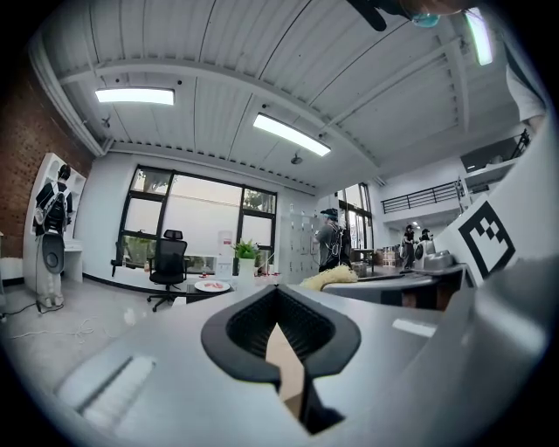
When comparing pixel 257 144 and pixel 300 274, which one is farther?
pixel 300 274

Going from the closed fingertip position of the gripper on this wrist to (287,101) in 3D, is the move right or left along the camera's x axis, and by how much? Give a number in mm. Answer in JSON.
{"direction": "right", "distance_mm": 140}

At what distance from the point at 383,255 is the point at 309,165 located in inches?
221.16

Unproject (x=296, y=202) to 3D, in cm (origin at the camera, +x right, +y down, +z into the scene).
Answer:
(60.5, -53.6, 374.2)

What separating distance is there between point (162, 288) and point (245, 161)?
3197 millimetres

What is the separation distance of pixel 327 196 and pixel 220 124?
3.920 meters

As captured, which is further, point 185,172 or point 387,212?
point 387,212

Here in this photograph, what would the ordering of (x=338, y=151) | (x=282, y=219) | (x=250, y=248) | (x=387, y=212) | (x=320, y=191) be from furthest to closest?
(x=387, y=212) > (x=320, y=191) > (x=282, y=219) > (x=338, y=151) > (x=250, y=248)

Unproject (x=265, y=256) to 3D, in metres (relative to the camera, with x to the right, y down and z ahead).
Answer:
(-0.271, 0.924, 3.320)

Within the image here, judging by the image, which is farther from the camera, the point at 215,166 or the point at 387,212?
the point at 387,212

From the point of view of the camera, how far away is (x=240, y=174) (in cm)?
311.3

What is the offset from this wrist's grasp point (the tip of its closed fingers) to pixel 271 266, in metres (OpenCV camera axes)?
(-0.116, 1.085, 3.016)

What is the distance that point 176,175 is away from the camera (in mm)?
2594

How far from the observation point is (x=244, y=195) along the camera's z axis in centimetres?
333.9

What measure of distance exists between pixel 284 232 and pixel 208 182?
221.7cm

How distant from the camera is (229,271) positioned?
2.258m

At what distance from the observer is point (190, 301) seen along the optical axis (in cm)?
41.5

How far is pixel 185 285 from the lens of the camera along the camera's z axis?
1.931 meters

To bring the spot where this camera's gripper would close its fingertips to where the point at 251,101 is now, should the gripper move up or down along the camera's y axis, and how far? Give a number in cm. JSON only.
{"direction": "up", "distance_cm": 170.9}

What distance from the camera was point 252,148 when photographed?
2.465 metres

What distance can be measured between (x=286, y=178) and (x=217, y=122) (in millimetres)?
2248

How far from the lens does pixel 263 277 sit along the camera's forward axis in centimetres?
274.6

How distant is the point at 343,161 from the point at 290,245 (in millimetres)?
2251

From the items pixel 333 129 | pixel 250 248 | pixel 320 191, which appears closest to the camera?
pixel 250 248

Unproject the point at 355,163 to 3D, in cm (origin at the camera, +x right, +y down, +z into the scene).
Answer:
(183.9, -132.0, 263.5)

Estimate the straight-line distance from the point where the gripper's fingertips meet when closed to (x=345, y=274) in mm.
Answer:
69

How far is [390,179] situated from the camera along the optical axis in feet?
21.639
